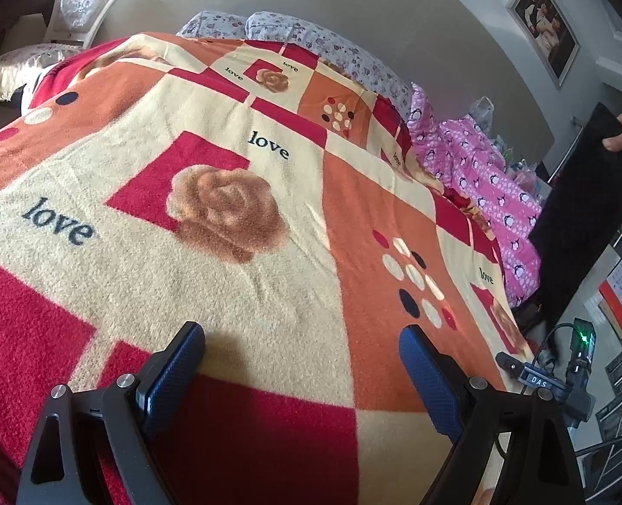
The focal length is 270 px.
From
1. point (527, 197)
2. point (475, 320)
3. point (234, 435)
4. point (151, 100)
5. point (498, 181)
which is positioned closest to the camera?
point (234, 435)

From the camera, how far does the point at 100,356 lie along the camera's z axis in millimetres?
77

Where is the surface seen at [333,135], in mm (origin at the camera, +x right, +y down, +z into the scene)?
(36, -185, 391)

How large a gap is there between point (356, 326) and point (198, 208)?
14.3cm

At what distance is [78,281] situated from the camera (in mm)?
91

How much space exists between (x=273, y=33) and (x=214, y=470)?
1151mm

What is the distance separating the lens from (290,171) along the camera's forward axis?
30.3 centimetres

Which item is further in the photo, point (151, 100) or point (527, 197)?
point (527, 197)

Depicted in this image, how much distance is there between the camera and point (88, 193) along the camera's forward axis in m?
0.13

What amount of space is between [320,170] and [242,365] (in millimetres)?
275

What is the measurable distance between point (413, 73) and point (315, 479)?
163.6cm

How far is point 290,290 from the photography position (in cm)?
17.3

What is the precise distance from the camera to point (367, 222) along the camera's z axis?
0.33 m

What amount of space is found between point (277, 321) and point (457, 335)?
0.730 ft

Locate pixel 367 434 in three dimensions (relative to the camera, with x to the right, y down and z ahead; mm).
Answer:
(32, 99, 118)

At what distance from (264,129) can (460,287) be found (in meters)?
0.37

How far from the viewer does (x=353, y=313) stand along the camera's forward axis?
0.624 feet

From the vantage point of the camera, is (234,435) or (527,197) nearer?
(234,435)

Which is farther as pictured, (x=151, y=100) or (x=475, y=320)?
(x=475, y=320)

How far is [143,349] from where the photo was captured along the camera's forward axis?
92 mm

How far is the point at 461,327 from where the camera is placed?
277 millimetres

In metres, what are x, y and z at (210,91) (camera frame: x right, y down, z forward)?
(-0.134, -0.219, 0.294)

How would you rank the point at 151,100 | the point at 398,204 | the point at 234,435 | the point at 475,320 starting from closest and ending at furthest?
the point at 234,435, the point at 151,100, the point at 475,320, the point at 398,204
